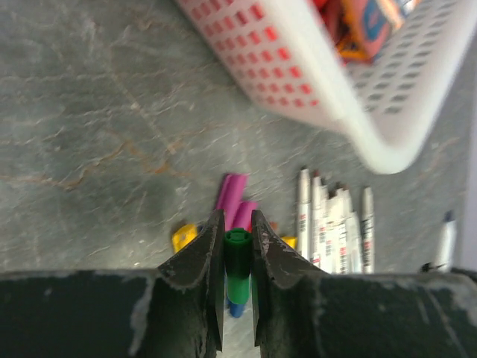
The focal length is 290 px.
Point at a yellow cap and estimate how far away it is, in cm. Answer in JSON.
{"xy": [186, 234], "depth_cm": 18.2}
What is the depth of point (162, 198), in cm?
18.0
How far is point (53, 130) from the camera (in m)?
0.142
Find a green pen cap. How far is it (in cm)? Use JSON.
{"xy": [237, 242], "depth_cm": 11.9}
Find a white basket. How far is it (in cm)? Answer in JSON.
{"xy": [273, 45], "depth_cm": 12.8}
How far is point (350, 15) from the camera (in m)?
0.154
